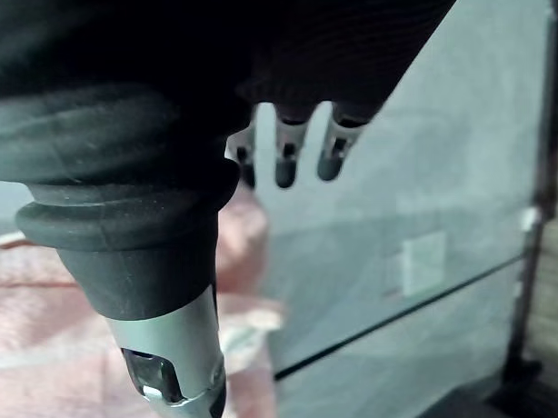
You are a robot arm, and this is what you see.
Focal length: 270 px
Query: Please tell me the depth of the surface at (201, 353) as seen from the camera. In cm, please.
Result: 8 cm
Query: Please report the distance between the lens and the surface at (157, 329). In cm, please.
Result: 7 cm
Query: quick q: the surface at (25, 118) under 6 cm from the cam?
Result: yep
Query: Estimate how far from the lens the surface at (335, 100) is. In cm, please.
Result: 9 cm
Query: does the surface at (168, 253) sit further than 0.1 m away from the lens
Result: nope
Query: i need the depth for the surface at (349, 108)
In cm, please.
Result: 10 cm
